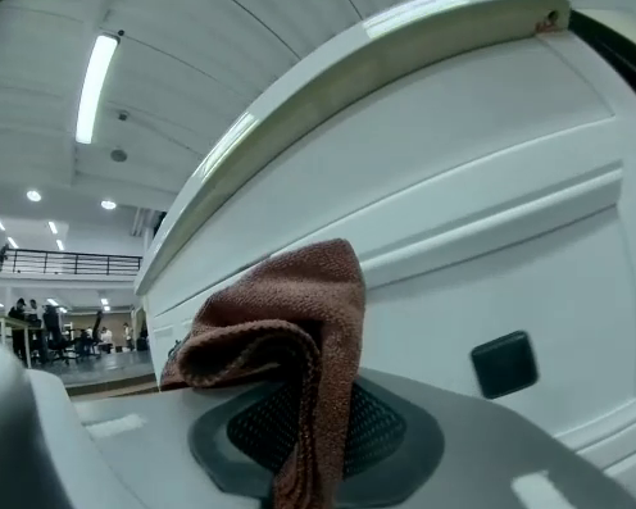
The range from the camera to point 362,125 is 14 centimetres.
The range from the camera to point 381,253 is 12 centimetres.
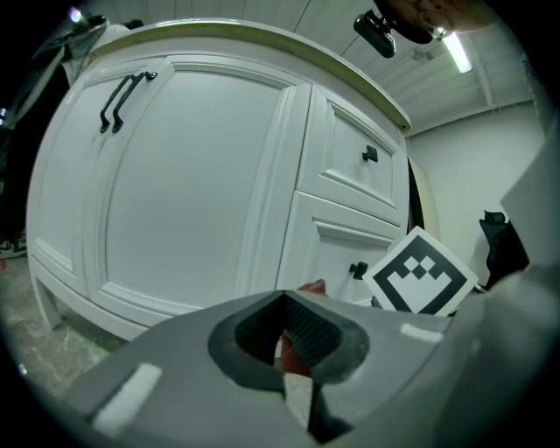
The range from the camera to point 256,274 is 16 centimetres.
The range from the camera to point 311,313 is 7 centimetres.
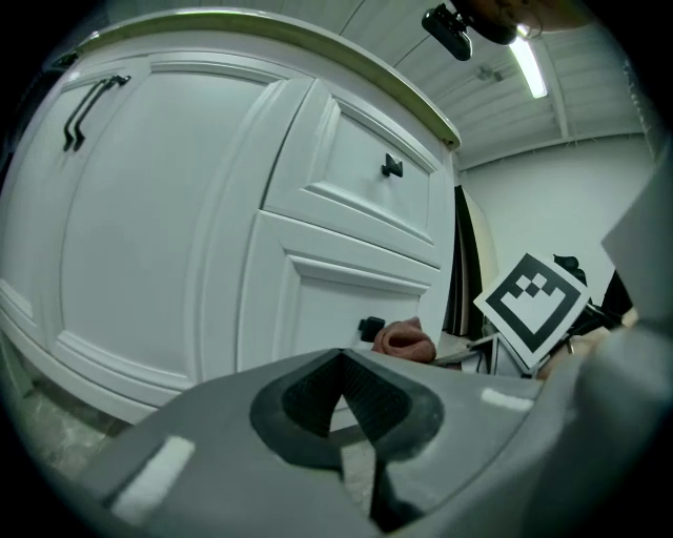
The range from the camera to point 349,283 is 18 centimetres.
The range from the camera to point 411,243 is 22 centimetres.
